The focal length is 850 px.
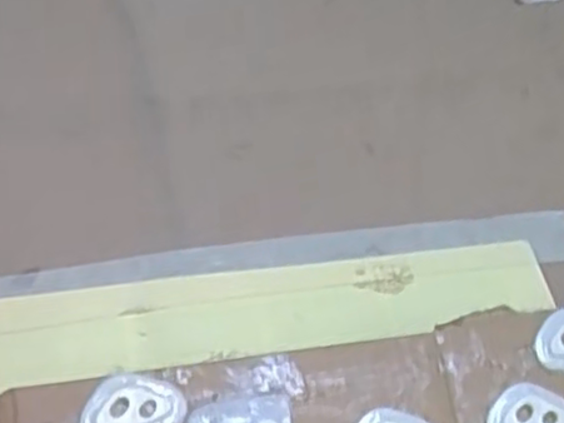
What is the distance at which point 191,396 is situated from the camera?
22.2 centimetres

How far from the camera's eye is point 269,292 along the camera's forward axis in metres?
0.318

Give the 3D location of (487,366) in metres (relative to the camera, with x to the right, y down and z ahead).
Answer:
(0.057, 0.043, 0.238)

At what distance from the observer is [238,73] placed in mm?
371

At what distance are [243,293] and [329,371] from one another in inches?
3.60

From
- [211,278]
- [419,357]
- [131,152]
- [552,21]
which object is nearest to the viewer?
[419,357]

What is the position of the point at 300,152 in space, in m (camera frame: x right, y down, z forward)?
(0.008, -0.024, 0.352)

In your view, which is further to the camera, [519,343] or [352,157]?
[352,157]

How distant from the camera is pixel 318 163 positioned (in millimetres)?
347

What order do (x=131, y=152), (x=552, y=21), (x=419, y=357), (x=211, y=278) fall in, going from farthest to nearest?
1. (x=552, y=21)
2. (x=131, y=152)
3. (x=211, y=278)
4. (x=419, y=357)

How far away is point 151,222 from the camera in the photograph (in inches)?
13.05

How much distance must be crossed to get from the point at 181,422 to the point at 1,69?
0.206m

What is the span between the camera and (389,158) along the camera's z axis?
14.02 inches

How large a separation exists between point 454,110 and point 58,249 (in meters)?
0.180

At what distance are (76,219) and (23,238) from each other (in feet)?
0.073

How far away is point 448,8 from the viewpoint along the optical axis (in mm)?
404

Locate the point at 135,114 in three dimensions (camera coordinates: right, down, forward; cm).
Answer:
(-6.2, -4.1, 36.2)

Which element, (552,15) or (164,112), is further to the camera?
(552,15)

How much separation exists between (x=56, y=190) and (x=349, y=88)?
5.21 inches

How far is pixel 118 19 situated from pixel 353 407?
0.223m

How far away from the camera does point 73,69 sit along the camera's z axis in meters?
0.367

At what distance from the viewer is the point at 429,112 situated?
37.5 centimetres

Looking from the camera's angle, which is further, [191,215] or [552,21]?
[552,21]
